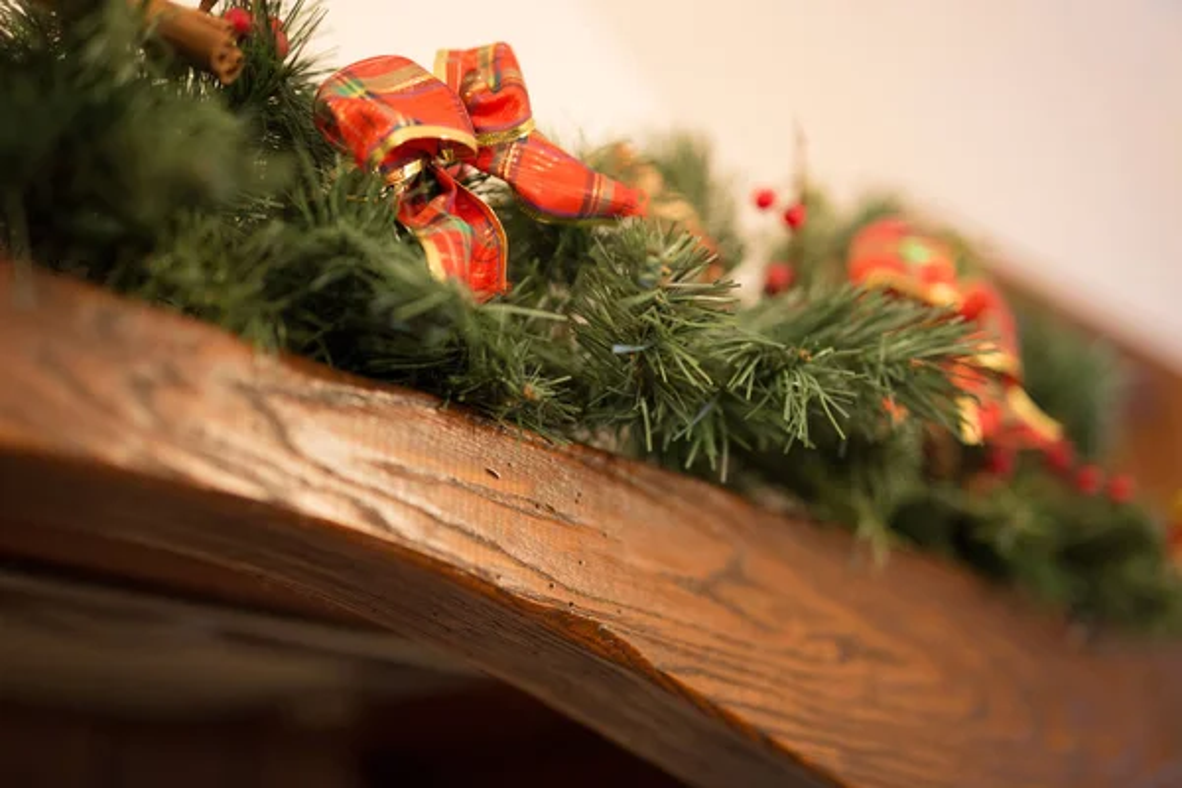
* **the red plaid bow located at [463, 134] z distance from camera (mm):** 506
